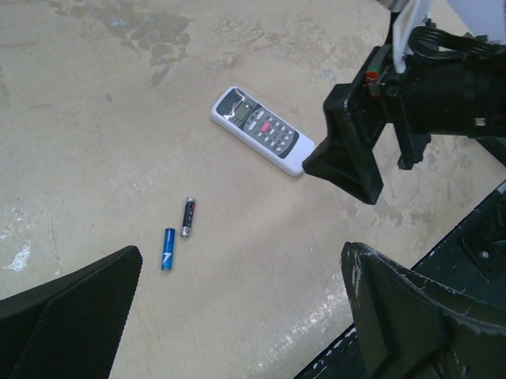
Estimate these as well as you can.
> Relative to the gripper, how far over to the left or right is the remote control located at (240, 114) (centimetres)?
left 1.9 cm
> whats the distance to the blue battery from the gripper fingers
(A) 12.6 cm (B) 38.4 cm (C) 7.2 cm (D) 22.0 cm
D
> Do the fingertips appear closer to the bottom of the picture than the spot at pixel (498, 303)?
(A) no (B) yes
A
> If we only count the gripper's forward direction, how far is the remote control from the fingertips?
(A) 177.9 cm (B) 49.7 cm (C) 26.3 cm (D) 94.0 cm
C
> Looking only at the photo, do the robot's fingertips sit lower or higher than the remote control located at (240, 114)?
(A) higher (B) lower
B
